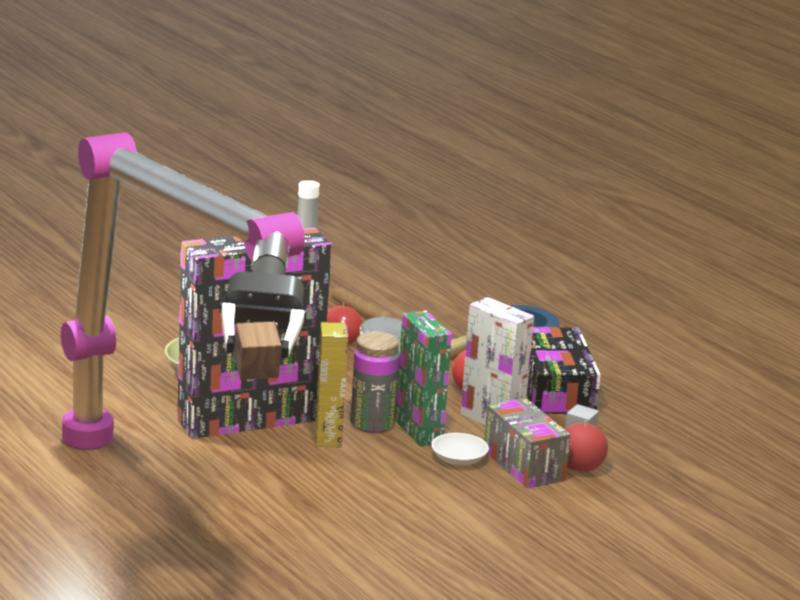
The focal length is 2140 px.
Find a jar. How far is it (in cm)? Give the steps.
Pixel: (375, 382)
Edges: (372, 432), (378, 332)
Span in pixels = √((378 − 372)² + (432 − 332)²) = 100 px
Real span ≈ 14.6 cm
Depth = focal length × real span / span in pixels = 2140 × 14.6 / 100 = 312.4 cm
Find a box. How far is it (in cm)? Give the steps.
Pixel: (495, 357)
Edges: (465, 359), (528, 364)
Span in pixels = √((528 − 465)² + (364 − 359)²) = 63 px
Real span ≈ 9.7 cm
Depth = focal length × real span / span in pixels = 2140 × 9.7 / 63 = 329.5 cm
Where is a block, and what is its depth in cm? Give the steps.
Pixel: (257, 350)
Edges: (257, 323), (257, 378)
Span in pixels = 378 − 323 = 55 px
Real span ≈ 6.5 cm
Depth = focal length × real span / span in pixels = 2140 × 6.5 / 55 = 252.9 cm
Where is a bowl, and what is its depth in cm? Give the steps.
Pixel: (459, 448)
Edges: (433, 449), (487, 449)
Span in pixels = 487 − 433 = 54 px
Real span ≈ 7.7 cm
Depth = focal length × real span / span in pixels = 2140 × 7.7 / 54 = 305.1 cm
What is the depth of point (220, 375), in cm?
303.7
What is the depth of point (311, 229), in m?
3.07
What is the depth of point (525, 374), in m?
3.12
